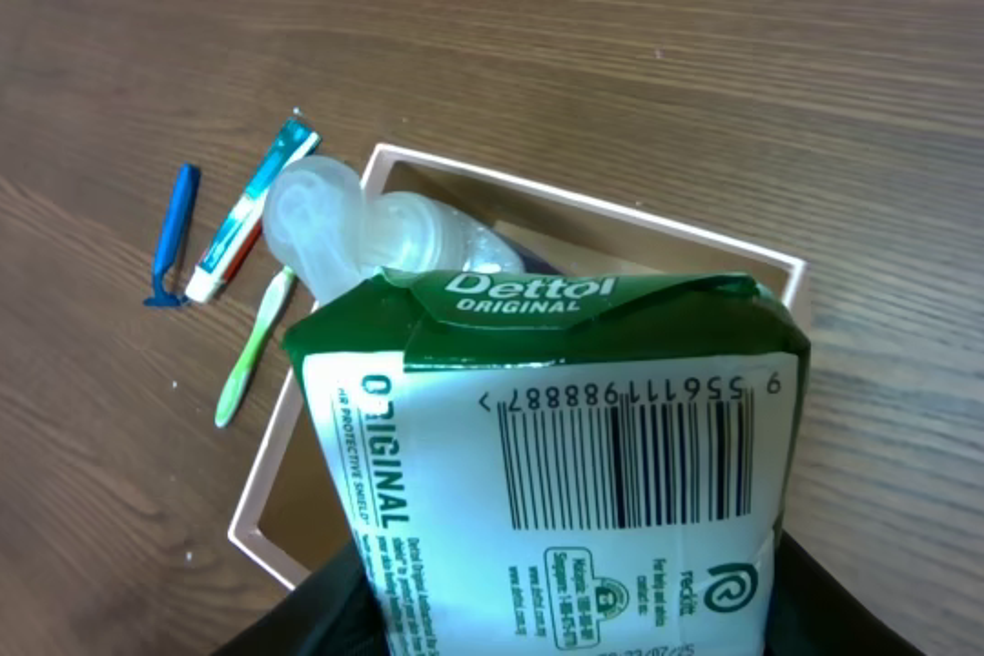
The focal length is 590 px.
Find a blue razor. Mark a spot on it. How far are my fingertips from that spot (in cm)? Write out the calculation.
Where the fingertips would meet: at (571, 542), depth ≈ 9.5 cm
Blue razor: at (179, 210), depth ≈ 45.2 cm
Ahead = object depth − fingertip depth = 45.2 − 9.5 = 35.7 cm
Right of the fingertips ≈ -30.3 cm
Down from the fingertips ≈ -12.3 cm
Straight-line distance = √(ahead² + right² + down²) = √(35.7² + (-30.3)² + (-12.3)²) = 48.4 cm
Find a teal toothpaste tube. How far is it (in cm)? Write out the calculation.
Position in the image: (296, 143)
Opposite edges: (197, 301), (305, 126)
Size in the image = √((305 − 197)² + (301 − 126)²) = 206 px
Physical size ≈ 14.8 cm
Depth = focal length × physical size ÷ size in the image = 590 × 14.8 ÷ 206 = 42.4 cm
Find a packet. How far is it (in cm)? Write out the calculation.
Position in the image: (554, 416)
Opposite edges: (328, 463), (788, 463)
Size in the image = 788 − 328 = 460 px
Physical size ≈ 4.9 cm
Depth = focal length × physical size ÷ size in the image = 590 × 4.9 ÷ 460 = 6.3 cm
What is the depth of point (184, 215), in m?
0.456
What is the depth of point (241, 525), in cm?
25.6
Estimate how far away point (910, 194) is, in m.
0.267
